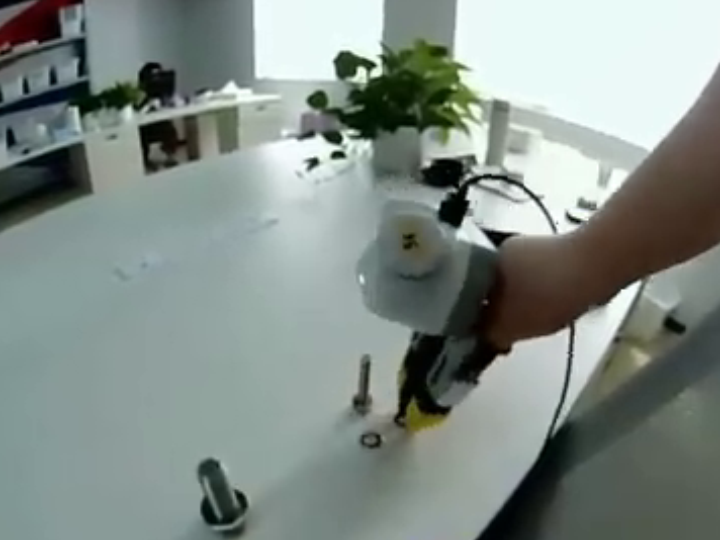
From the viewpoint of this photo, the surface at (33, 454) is 28.9 centimetres away.
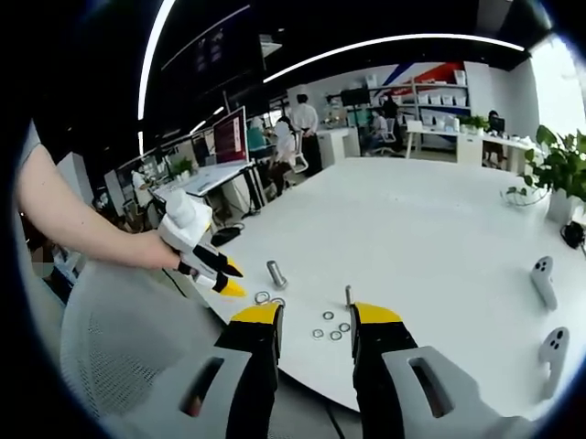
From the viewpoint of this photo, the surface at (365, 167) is 99.0 centimetres away.
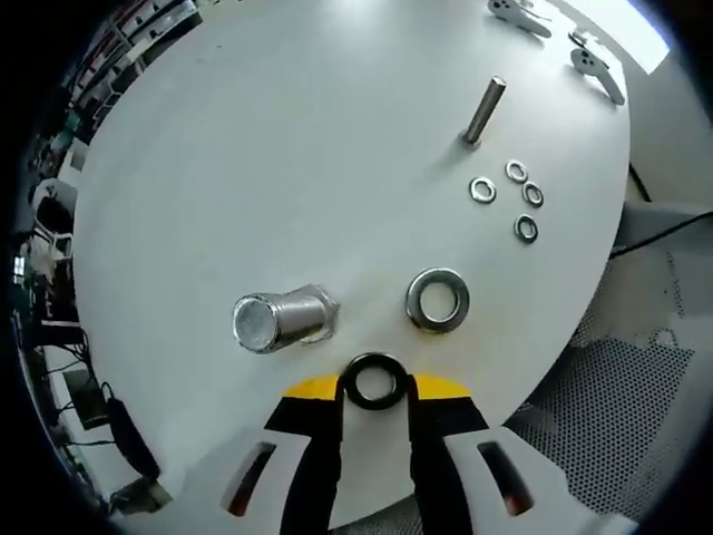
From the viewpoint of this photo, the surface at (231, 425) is 12.0 centimetres away.
